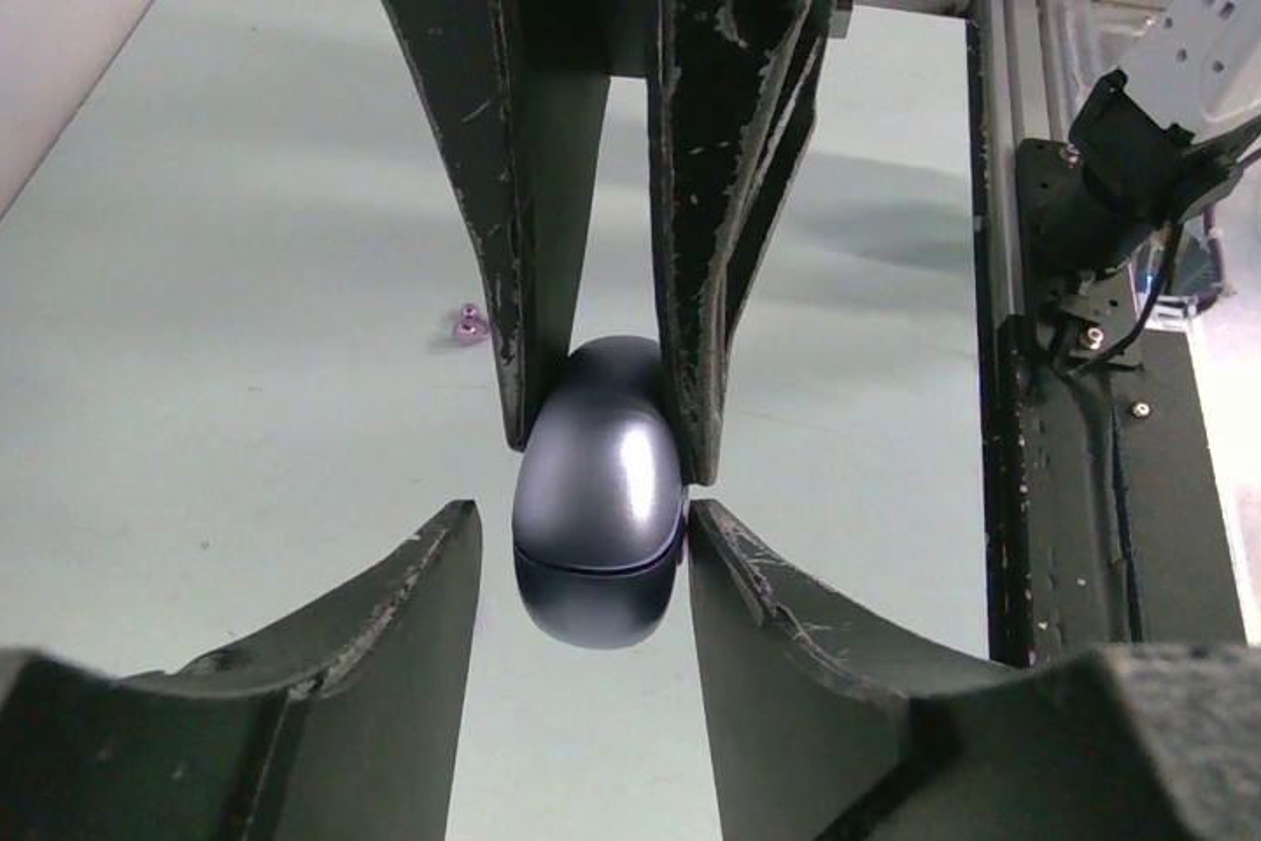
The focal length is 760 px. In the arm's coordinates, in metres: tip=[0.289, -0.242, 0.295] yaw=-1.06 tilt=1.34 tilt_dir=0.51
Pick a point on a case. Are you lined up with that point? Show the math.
Case: at (599, 508)
Spot straight below the gripper: (582, 517)
Error right in the picture: about 0.003 m
Error up in the picture: about -0.010 m
Picture right, in the arm's axes = (cos(yaw), sin(yaw)) = (cos(-1.06), sin(-1.06)) = (0.489, -0.872)
Picture up, in the arm's axes = (-sin(yaw), cos(yaw)) = (0.872, 0.489)
Move = error right * picture right + error up * picture up = 0.003 * (0.489, -0.872) + (-0.010) * (0.872, 0.489) = (-0.007, -0.008) m
Goal = tip + move = (0.289, -0.242) + (-0.007, -0.008) = (0.282, -0.250) m
Length of the move = sqrt((-0.007)^2 + (-0.008)^2) = 0.011 m
Lined up (within 0.02 m)? 0.011 < 0.02, so yes
